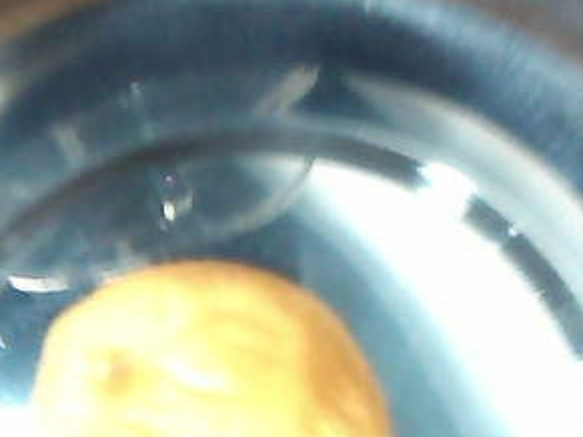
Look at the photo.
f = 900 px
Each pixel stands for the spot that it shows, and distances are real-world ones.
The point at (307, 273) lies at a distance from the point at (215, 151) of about 2.9 centimeters.
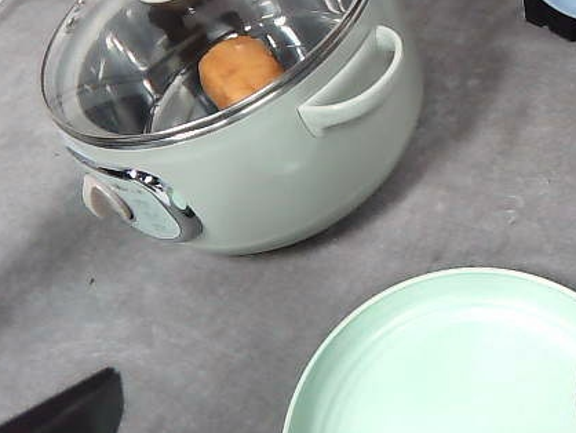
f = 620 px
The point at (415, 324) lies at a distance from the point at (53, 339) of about 28.5 centimeters.
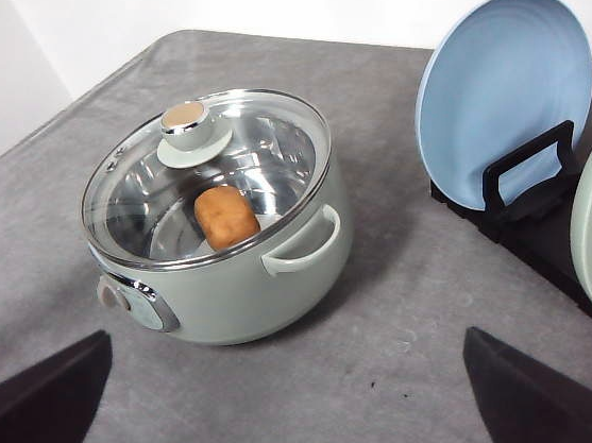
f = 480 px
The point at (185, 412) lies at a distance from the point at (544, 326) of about 31.8 centimeters.
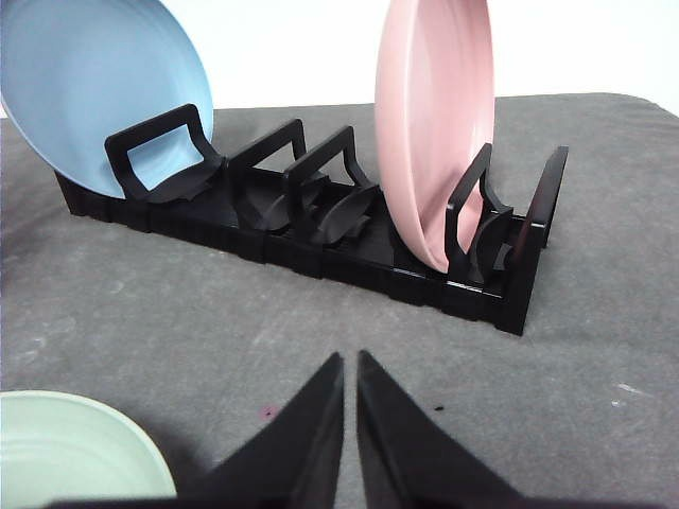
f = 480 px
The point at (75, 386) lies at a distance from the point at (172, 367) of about 5.1 centimeters.
